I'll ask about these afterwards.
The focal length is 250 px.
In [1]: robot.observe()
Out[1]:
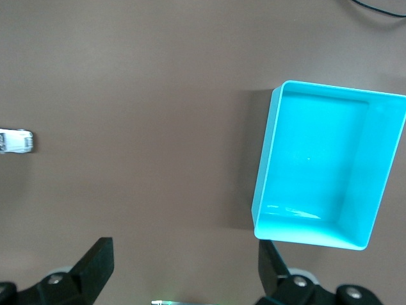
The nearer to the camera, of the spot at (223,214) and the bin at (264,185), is the bin at (264,185).
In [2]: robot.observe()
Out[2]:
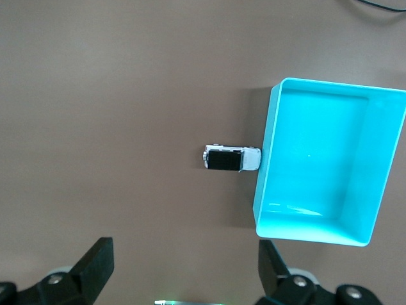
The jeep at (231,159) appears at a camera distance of 53.1 centimeters.
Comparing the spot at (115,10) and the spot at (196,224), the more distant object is the spot at (196,224).
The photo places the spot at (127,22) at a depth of 52.1 centimeters.
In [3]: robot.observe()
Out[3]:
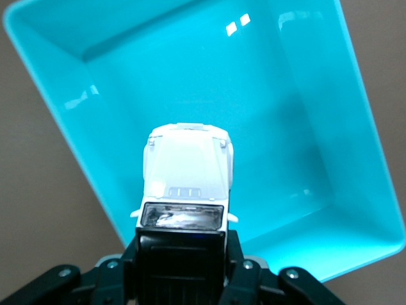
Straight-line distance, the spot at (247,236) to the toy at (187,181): 23.4 centimeters.
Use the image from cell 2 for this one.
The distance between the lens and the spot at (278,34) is 52.2 centimeters.
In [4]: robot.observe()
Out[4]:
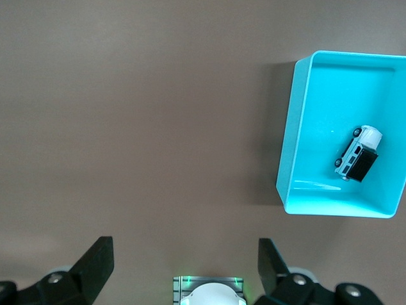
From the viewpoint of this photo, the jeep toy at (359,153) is 54.0 centimeters away.
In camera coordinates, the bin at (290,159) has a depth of 48.8 centimeters.
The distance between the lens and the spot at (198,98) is 54.6 centimeters.
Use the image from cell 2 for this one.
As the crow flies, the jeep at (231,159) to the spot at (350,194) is 30.6 centimeters.
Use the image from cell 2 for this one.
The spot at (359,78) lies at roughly 53.9 centimeters from the camera.
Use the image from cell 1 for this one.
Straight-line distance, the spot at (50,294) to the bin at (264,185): 43.1 centimeters.
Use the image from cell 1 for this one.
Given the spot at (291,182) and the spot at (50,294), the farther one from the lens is the spot at (291,182).
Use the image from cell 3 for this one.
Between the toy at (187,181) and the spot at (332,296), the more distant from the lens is the toy at (187,181).
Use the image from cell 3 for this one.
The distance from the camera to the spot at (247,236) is 33.3 centimeters.
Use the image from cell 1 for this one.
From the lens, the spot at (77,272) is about 11.4 centimeters away.
